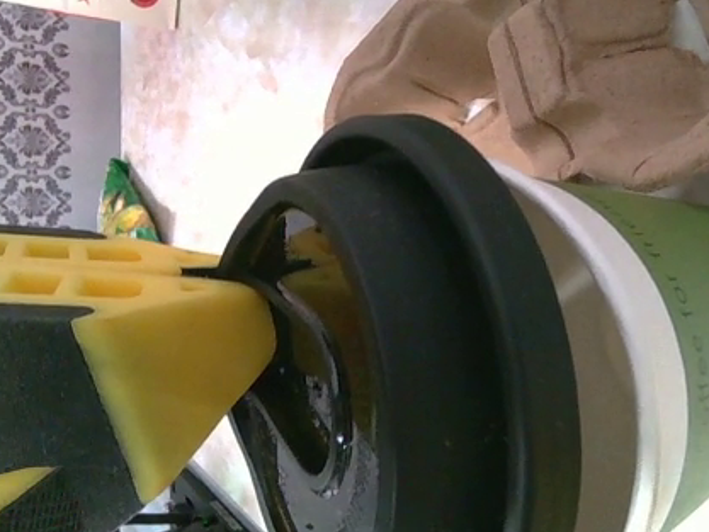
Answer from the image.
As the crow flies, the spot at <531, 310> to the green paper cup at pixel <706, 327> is 4.2cm.
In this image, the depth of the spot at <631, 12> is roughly 18.7cm.
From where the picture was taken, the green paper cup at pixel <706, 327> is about 10.3cm away.
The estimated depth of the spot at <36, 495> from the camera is 8.8cm.
